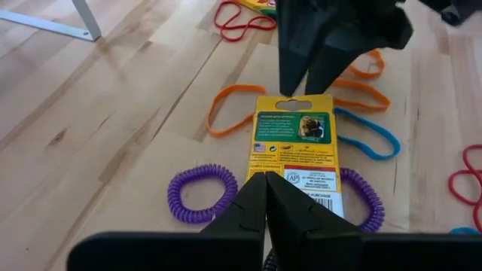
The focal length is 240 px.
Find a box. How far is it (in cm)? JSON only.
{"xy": [296, 147], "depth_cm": 19.5}
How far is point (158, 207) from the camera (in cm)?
18.8
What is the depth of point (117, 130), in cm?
22.8
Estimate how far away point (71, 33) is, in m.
0.310
